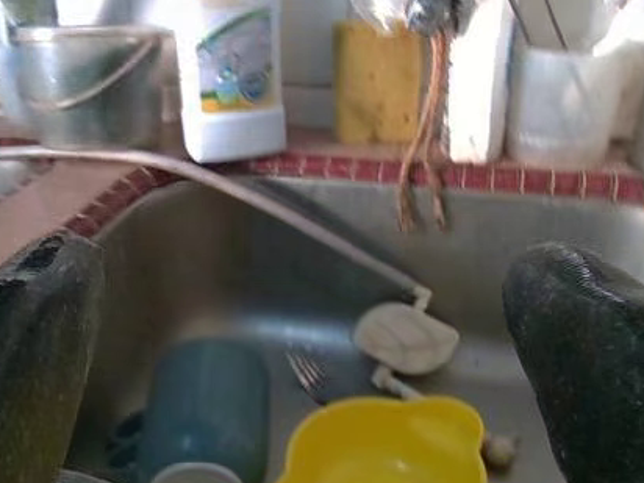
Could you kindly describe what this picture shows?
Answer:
A gripper's two dark fingers reach over a metal sink holding a yellow bowl, a fork and a blue cup, with bottles and containers along the ledge behind it.
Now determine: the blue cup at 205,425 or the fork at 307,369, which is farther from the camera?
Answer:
the fork
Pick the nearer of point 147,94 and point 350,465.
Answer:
point 350,465
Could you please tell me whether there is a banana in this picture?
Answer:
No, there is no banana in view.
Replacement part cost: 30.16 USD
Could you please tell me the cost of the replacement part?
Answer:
30.16 USD
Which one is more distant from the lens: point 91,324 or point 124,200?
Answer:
point 124,200
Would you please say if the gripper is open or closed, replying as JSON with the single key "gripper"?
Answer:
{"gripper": "open"}
